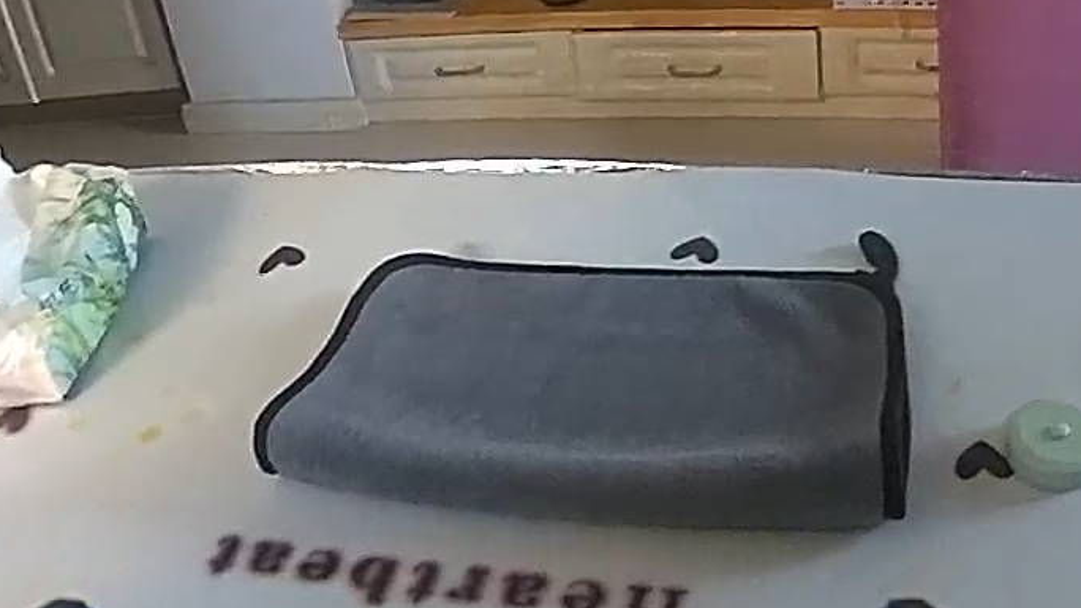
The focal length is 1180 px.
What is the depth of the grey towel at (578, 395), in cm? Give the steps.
Real span ≈ 30.6 cm
Opposite edges: (266, 409), (904, 381)
Span in the image = √((904 - 266)² + (409 - 381)²) = 639 px
Depth = focal length · real span / span in the image = 1180 · 30.6 / 639 = 56.5 cm
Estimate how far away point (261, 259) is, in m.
0.754
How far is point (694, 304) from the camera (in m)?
0.629
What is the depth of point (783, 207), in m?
0.700
